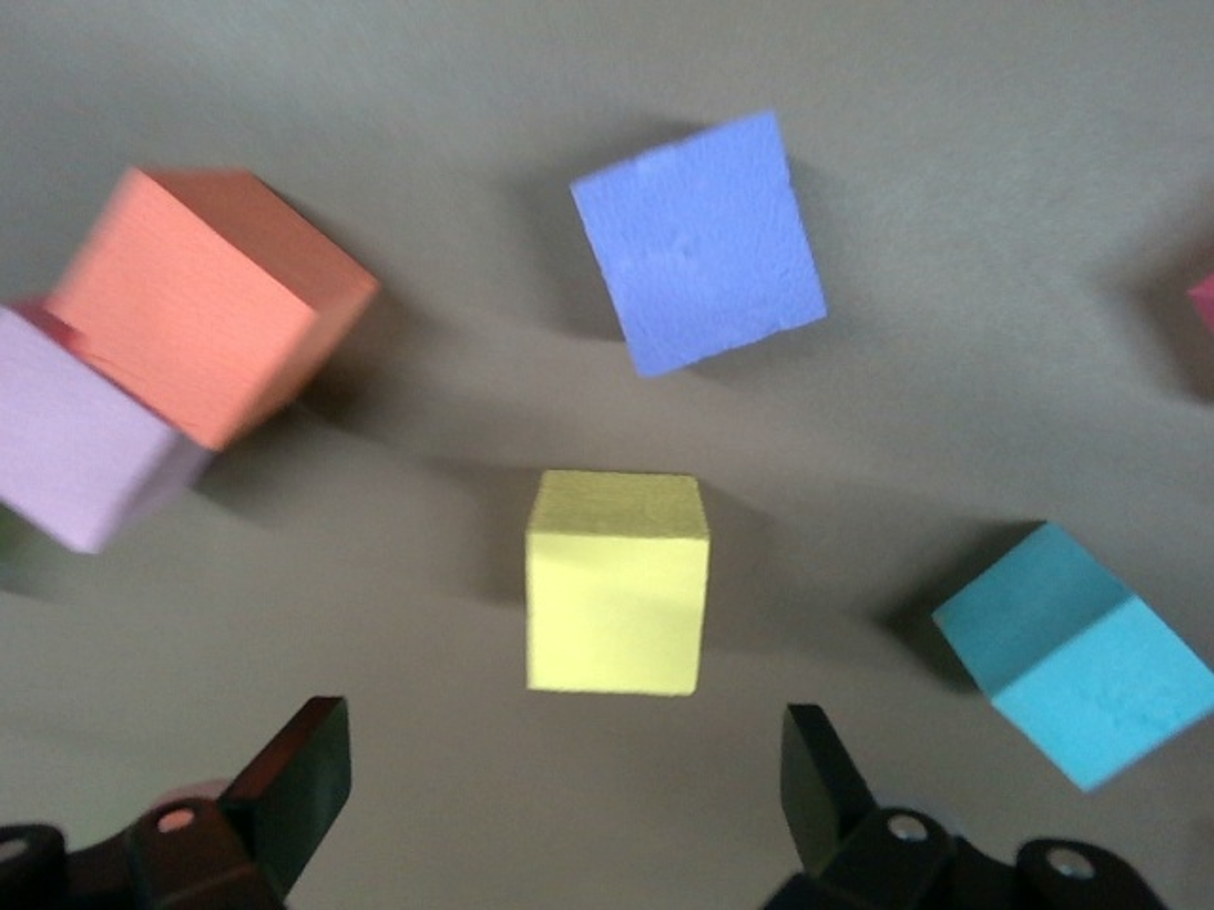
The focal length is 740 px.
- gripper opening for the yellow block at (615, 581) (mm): 59
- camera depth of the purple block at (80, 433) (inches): 8.9
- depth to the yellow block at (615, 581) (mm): 242
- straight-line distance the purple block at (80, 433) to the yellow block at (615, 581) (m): 0.174
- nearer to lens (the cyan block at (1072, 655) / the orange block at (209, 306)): orange block
